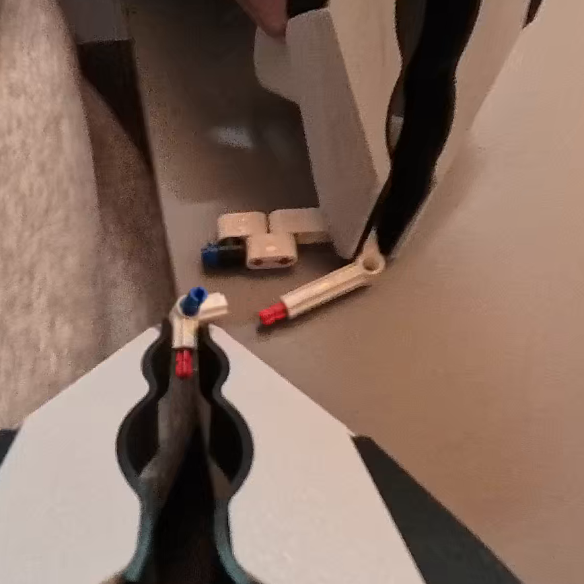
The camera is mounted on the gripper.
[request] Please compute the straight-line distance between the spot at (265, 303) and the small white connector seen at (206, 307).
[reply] 22 millimeters
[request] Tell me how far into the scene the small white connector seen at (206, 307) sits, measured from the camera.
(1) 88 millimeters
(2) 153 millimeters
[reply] (2) 153 millimeters
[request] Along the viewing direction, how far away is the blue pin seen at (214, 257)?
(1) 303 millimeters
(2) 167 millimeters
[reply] (2) 167 millimeters
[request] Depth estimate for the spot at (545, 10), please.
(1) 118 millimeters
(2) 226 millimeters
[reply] (2) 226 millimeters
